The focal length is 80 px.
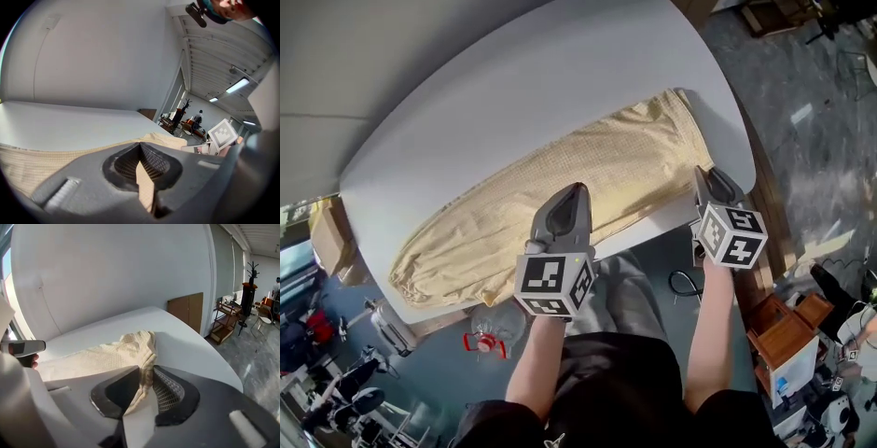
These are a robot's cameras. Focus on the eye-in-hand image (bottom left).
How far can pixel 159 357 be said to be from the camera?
0.198 m

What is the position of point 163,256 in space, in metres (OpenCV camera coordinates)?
(0.193, -0.698, 0.479)

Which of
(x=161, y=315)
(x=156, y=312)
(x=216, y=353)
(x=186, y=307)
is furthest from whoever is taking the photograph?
(x=186, y=307)

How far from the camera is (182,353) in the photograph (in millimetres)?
181

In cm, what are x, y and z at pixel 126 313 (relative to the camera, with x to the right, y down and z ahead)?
(-9.6, -14.7, 52.5)

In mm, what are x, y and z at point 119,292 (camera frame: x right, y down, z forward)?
(-168, -342, 574)

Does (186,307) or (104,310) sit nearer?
(104,310)

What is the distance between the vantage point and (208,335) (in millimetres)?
1377

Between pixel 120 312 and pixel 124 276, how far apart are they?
30.0cm

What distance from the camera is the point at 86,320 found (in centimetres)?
61.2

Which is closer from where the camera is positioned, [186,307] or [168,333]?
[168,333]

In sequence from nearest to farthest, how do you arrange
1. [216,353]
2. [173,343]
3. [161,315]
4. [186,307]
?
[216,353], [173,343], [161,315], [186,307]

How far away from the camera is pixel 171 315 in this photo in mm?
349

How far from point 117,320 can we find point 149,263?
54.2 cm

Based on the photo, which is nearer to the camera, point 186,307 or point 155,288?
point 155,288

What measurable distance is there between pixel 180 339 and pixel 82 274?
74.7cm

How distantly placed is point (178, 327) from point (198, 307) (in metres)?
0.925

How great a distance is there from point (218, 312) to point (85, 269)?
2.166 metres

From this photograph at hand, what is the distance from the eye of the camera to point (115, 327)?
0.397 metres

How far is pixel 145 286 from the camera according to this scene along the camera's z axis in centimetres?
59.7

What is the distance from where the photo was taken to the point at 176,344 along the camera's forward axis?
0.696 feet

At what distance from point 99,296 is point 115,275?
201mm

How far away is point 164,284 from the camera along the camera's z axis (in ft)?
2.047
